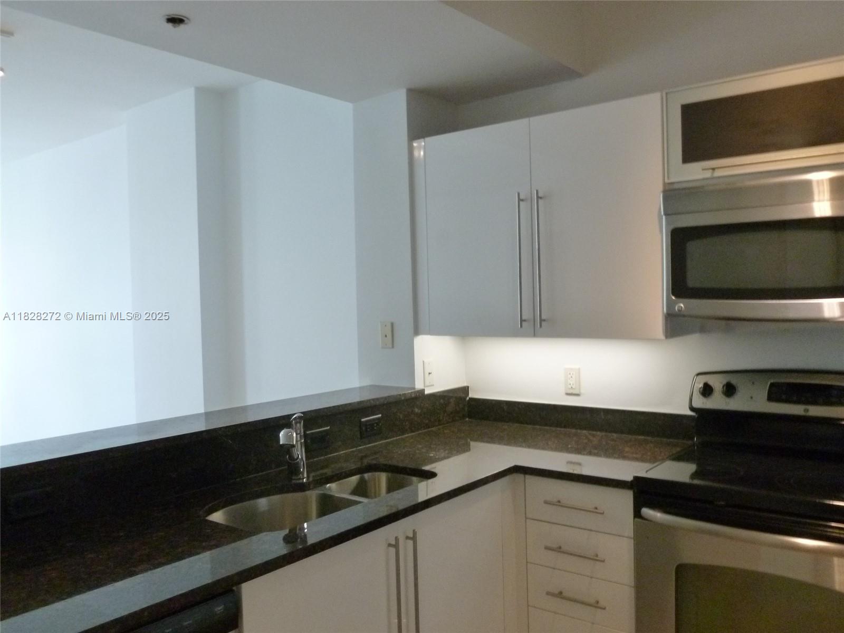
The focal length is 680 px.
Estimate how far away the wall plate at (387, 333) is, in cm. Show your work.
Edge pixels: (386, 321), (387, 349)
True span ≈ 12.3 cm
Span in pixels = √((387 - 386)² + (349 - 321)²) = 28 px
Depth = focal length × true span / span in pixels = 680 × 12.3 / 28 = 298.7 cm
